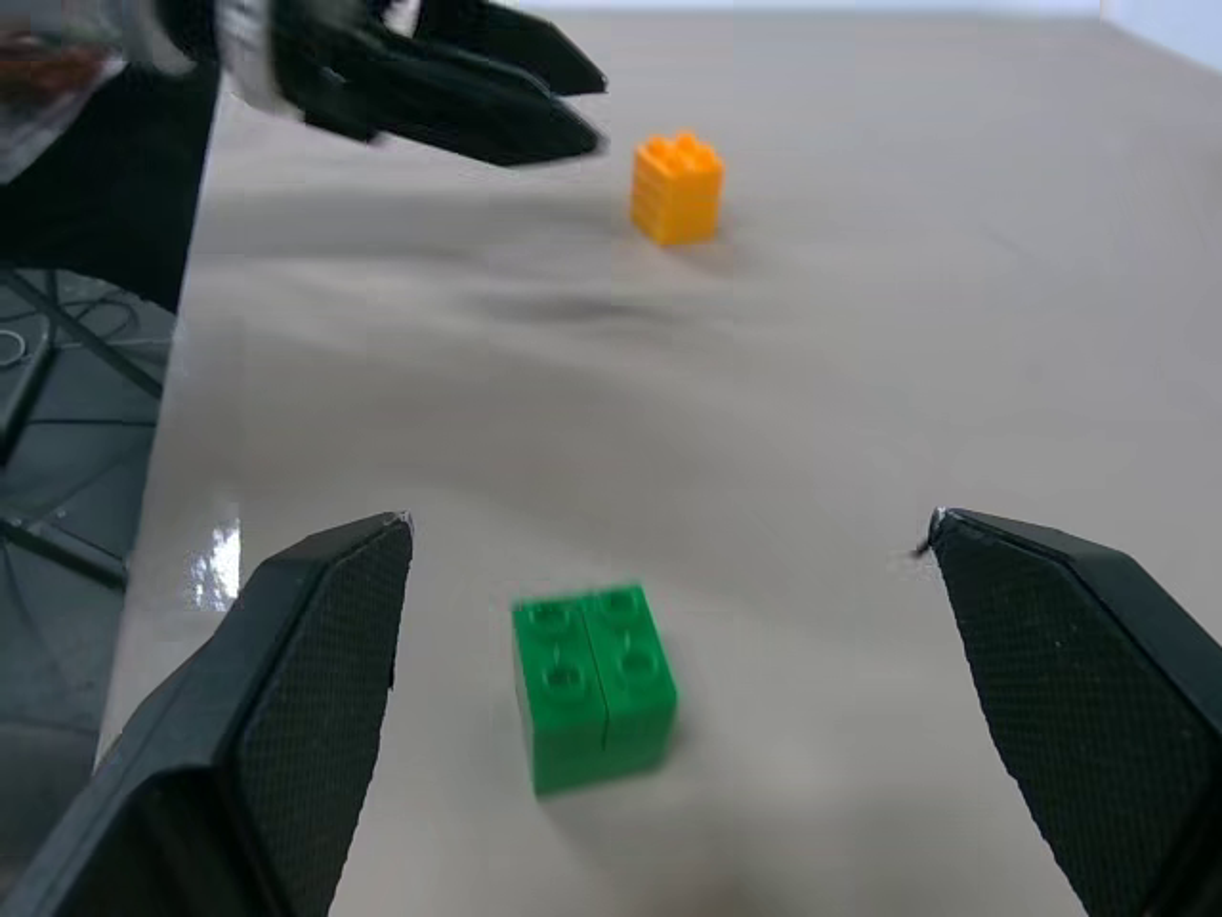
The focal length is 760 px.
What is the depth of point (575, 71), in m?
0.289
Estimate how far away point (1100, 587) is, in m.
0.071
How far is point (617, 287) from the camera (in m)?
0.322
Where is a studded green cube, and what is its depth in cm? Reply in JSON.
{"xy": [596, 686], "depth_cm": 15.7}
